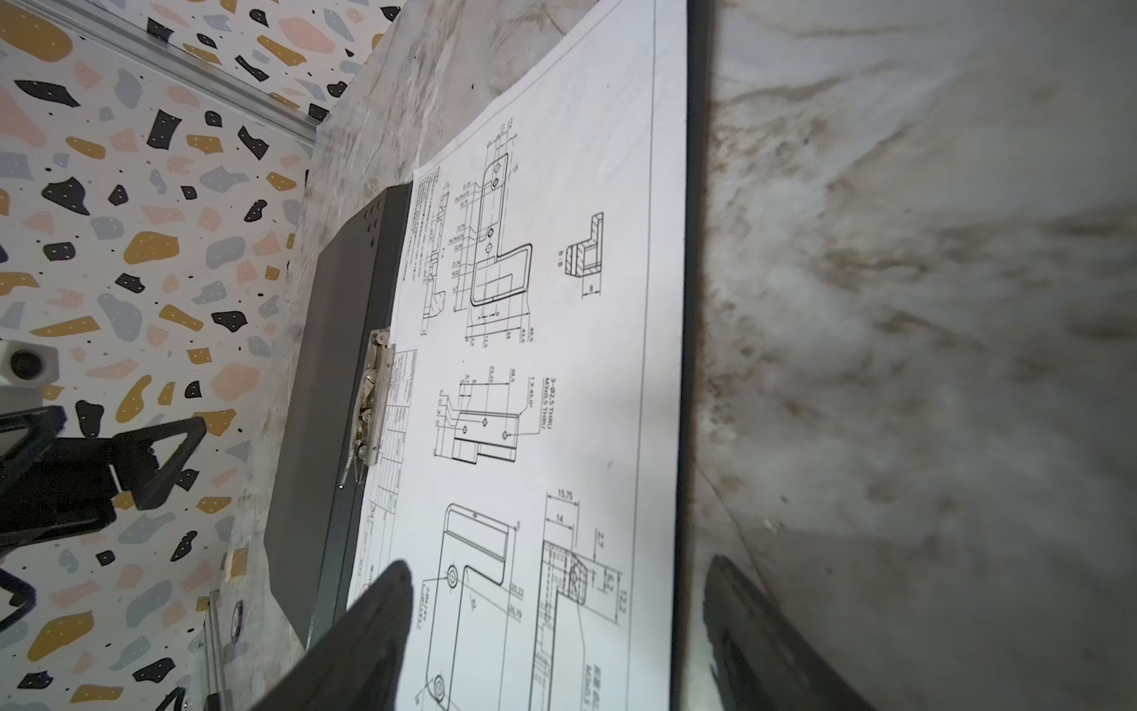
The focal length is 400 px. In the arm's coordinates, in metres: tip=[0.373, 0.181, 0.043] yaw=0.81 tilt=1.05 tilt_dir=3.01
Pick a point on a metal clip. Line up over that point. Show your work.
Metal clip: pixel (373, 391)
Going straight down, the gripper lands at: (629, 562)
Gap right in the picture ~ -0.202 m
Gap up in the picture ~ 0.079 m
Picture right, in the arm's axes = (cos(yaw), sin(yaw)) = (cos(0.81), sin(0.81)) = (0.689, 0.724)
Picture up, in the arm's axes = (-sin(yaw), cos(yaw)) = (-0.724, 0.689)
Move = gap right * picture right + gap up * picture up = -0.202 * (0.689, 0.724) + 0.079 * (-0.724, 0.689) = (-0.196, -0.092) m
Target = tip + move = (0.373, 0.181) + (-0.196, -0.092) = (0.177, 0.089) m
Length of the move = sqrt((-0.196)**2 + (-0.092)**2) = 0.217 m
Lined up already (within 0.02 m)? 0.217 >= 0.02, so no
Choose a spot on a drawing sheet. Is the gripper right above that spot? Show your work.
Drawing sheet: pixel (519, 497)
Going straight down, the gripper lands at: (629, 562)
Gap right in the picture ~ -0.049 m
Gap up in the picture ~ 0.017 m
Picture right, in the arm's axes = (cos(yaw), sin(yaw)) = (cos(0.81), sin(0.81)) = (0.689, 0.724)
Picture up, in the arm's axes = (-sin(yaw), cos(yaw)) = (-0.724, 0.689)
Move = gap right * picture right + gap up * picture up = -0.049 * (0.689, 0.724) + 0.017 * (-0.724, 0.689) = (-0.046, -0.024) m
Target = tip + move = (0.373, 0.181) + (-0.046, -0.024) = (0.327, 0.157) m
Length of the move = sqrt((-0.046)**2 + (-0.024)**2) = 0.052 m
Lined up (within 0.02 m)? 0.052 >= 0.02, so no
